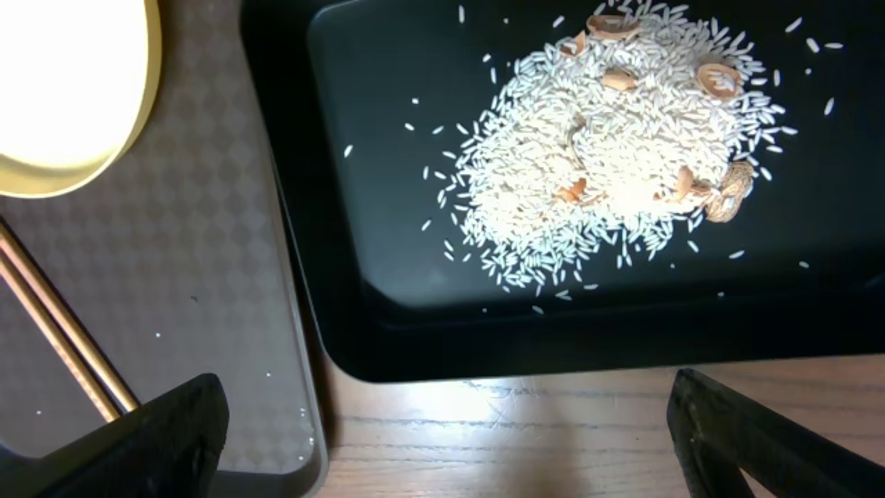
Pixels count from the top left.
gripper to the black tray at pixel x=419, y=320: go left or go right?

Left

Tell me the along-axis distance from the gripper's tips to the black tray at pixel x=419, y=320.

0.136 m

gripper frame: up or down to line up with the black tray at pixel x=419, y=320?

Down

